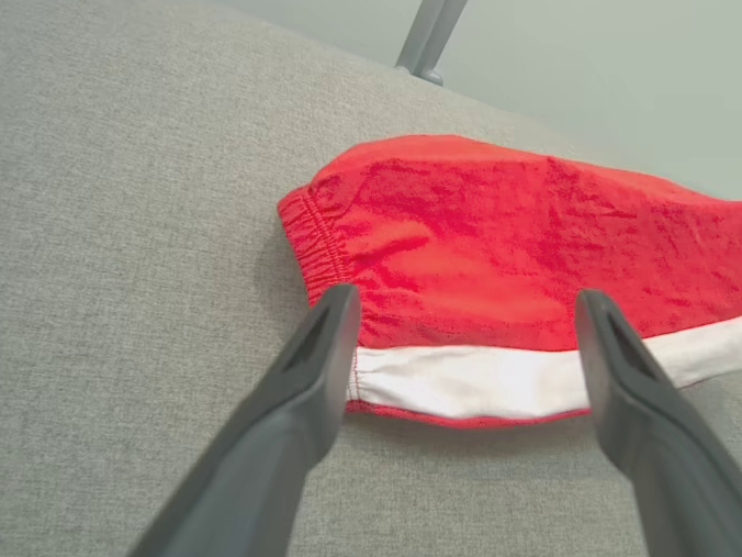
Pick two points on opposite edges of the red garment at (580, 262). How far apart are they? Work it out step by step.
True span ≈ 12.9 cm
Edges: (553, 417), (597, 167)
Apparent span = √((597 − 553)² + (417 − 167)²) = 254 px
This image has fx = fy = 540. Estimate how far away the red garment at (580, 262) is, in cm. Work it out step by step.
Distance = focal length × true span ÷ apparent span = 540 × 12.9 ÷ 254 = 27.4 cm
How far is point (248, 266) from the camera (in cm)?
25.9
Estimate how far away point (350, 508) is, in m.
0.22
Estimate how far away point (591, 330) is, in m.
0.09
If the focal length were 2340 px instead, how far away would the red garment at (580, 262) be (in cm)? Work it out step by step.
Distance = focal length × true span ÷ apparent span = 2340 × 12.9 ÷ 254 = 118.8 cm
